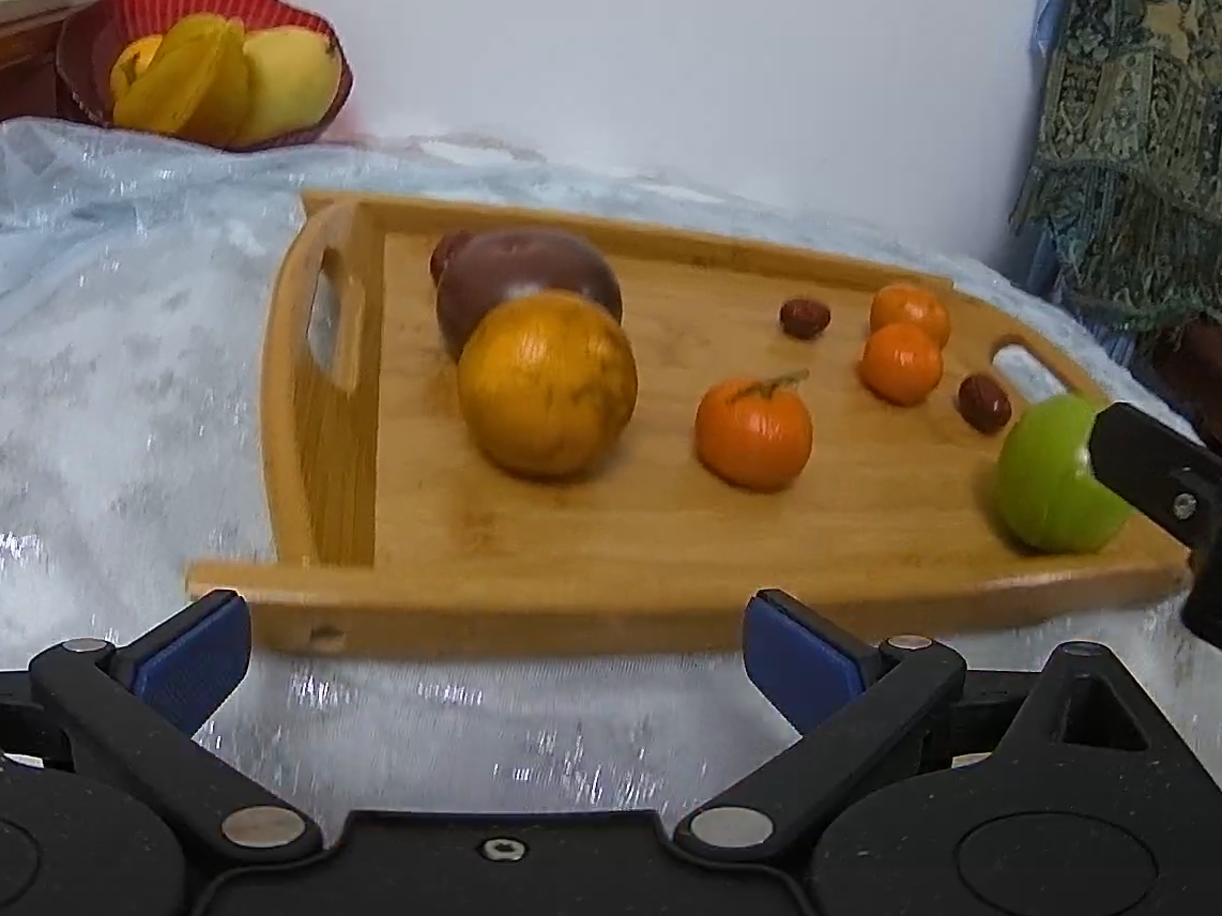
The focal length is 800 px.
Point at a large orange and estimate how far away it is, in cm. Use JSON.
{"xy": [545, 368], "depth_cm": 21.9}
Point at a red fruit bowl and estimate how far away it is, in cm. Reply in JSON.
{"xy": [146, 5], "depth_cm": 53.8}
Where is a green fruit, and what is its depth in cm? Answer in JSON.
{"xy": [1050, 498], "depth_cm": 22.6}
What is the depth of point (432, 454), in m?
0.249
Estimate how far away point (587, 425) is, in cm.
22.2
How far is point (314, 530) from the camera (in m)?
0.187
